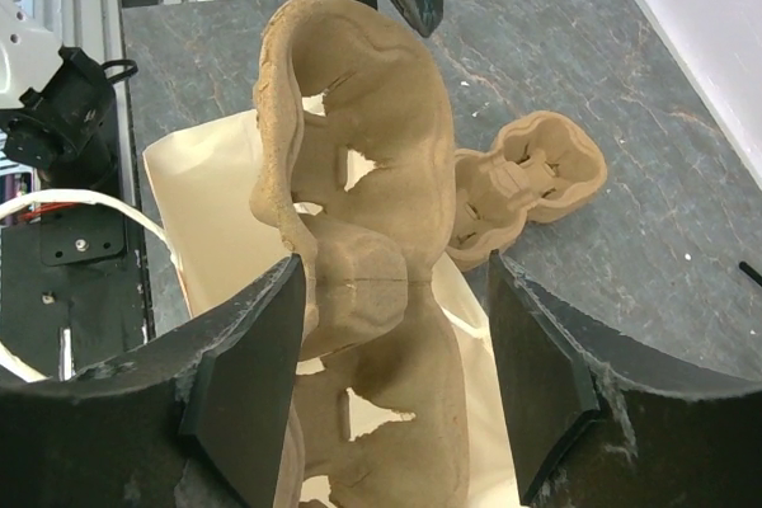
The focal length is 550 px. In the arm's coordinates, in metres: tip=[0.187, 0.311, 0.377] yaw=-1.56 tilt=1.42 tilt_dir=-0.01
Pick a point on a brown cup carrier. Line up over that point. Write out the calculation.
Brown cup carrier: pixel (528, 180)
Where the gripper would land: (327, 441)
Gap right in the image ≈ 0.173 m
Gap up in the image ≈ 0.228 m
Image right, in the arm's axes = (cos(yaw), sin(yaw)) = (cos(-1.56), sin(-1.56)) = (0.011, -1.000)
Image up, in the arm's axes = (-sin(yaw), cos(yaw)) = (1.000, 0.011)
Move = gap right × image right + gap up × image up = 0.173 × (0.011, -1.000) + 0.228 × (1.000, 0.011) = (0.230, -0.170) m
New position = tip + move = (0.187, 0.311) + (0.230, -0.170) = (0.417, 0.141) m
Length of the move = √(0.230² + (-0.170)²) = 0.286 m
Lined up before the move (within 0.02 m)? 0.286 ≥ 0.02, so no
